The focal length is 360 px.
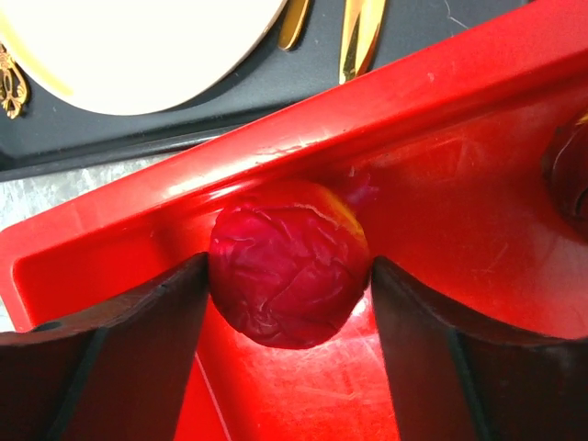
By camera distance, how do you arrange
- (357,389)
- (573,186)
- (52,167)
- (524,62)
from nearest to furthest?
1. (524,62)
2. (573,186)
3. (357,389)
4. (52,167)

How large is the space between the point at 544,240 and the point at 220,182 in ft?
0.432

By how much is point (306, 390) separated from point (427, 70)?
0.174 meters

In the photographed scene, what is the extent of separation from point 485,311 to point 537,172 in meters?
0.064

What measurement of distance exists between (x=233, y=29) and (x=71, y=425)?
0.155m

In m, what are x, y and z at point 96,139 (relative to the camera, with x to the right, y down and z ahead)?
(-0.120, -0.047, 0.210)

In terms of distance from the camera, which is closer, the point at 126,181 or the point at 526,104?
the point at 126,181

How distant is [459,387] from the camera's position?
6.2cm

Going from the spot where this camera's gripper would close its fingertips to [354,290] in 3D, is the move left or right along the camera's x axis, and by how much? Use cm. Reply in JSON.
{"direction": "right", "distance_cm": 2.3}

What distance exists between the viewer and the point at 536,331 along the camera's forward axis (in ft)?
0.508

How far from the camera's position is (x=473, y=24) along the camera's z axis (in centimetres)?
14.2

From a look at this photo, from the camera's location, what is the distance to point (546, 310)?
0.499 feet

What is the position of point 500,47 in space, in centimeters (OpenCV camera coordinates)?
(4.3, -3.7, 7.7)

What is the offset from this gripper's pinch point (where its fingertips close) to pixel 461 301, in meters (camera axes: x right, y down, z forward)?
(0.078, 0.019, 0.013)

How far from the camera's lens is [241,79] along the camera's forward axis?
17.6 cm

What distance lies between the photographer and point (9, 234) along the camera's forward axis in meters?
0.138

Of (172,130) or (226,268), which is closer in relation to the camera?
(226,268)

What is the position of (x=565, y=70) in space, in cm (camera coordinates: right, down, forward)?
(6.9, -3.9, 9.3)

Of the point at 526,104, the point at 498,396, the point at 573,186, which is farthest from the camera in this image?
the point at 526,104

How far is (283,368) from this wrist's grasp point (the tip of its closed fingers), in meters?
0.082

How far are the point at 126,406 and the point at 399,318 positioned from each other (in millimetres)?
71

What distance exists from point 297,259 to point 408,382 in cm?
4.8

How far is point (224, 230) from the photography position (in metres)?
0.125

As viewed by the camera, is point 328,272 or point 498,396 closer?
point 498,396

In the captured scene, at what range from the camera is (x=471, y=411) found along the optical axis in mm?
62

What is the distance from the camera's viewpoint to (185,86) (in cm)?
17.3

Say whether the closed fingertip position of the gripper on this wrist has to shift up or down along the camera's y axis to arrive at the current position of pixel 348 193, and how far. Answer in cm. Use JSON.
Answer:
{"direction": "up", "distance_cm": 3.0}
